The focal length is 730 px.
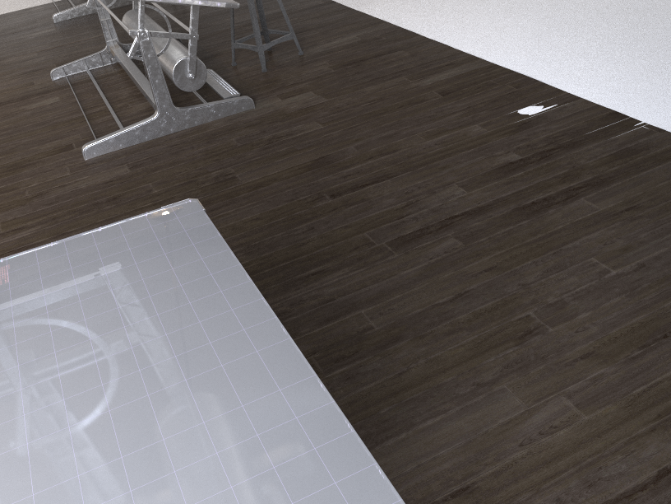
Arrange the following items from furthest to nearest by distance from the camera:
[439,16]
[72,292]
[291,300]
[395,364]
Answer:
[439,16] > [291,300] > [395,364] > [72,292]

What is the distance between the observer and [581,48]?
4200 millimetres

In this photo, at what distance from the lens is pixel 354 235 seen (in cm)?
285

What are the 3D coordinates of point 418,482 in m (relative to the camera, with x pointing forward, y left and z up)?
(1.82, -0.21, -0.57)

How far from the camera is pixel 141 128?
13.1ft

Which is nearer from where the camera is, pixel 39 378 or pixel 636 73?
pixel 39 378

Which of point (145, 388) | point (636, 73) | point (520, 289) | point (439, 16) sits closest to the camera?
point (145, 388)

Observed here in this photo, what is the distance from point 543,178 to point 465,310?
3.01ft

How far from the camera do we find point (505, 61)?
13.8 ft

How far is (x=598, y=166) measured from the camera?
299 centimetres

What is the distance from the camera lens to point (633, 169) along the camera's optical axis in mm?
2927

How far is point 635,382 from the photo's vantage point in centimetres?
197

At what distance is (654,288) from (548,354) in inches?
18.2

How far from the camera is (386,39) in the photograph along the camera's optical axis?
4.93 metres

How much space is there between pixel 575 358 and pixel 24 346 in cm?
149

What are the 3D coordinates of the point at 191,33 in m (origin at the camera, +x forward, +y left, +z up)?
(3.93, 0.78, 1.18)

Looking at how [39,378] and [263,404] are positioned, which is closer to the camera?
[263,404]

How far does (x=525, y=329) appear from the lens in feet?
7.30

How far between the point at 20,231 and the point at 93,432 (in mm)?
2575

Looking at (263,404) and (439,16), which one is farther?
(439,16)

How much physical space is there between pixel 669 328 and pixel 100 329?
164 cm

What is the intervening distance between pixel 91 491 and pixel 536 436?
4.12ft

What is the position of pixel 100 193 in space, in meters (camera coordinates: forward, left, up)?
(3.55, 1.13, 0.28)
